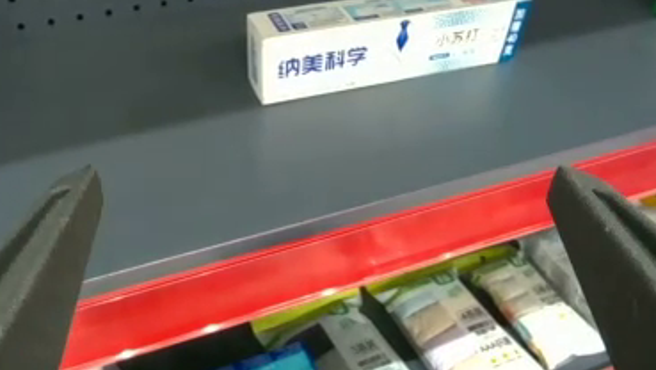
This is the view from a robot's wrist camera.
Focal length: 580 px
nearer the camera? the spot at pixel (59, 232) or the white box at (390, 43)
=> That's the spot at pixel (59, 232).
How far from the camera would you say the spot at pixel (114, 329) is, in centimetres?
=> Close to 31 cm.
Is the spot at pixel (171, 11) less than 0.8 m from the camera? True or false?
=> true
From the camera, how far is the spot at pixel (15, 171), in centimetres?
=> 37 cm or so.
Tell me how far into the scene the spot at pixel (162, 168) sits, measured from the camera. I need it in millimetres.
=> Roughly 379 mm.
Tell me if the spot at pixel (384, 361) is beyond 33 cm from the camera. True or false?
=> true
